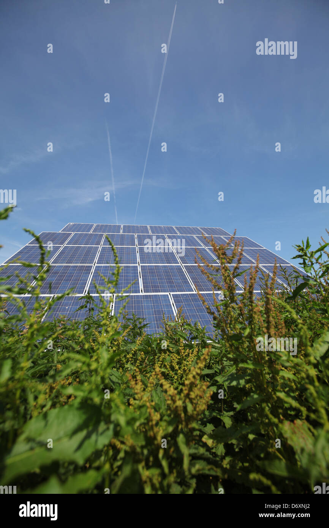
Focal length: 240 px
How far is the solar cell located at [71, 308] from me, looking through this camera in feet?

12.5

